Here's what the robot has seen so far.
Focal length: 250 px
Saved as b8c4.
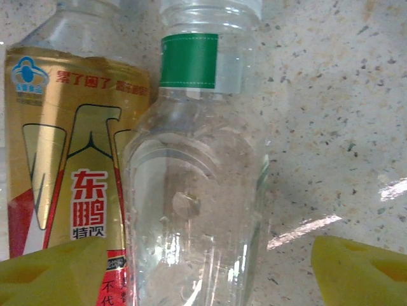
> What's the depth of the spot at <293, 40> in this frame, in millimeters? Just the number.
117
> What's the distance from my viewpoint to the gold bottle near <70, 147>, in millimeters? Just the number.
104
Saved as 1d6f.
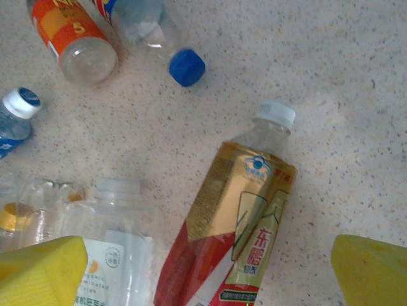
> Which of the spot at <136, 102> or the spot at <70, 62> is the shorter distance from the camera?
spot at <70, 62>
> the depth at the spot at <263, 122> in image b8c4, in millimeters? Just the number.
131
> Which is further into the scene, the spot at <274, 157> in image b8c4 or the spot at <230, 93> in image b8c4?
spot at <274, 157> in image b8c4
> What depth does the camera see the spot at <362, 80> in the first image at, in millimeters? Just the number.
110
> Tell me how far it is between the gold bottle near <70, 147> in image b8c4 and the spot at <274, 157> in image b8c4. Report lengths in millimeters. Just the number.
98
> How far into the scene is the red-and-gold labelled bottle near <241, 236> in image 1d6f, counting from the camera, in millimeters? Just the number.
164
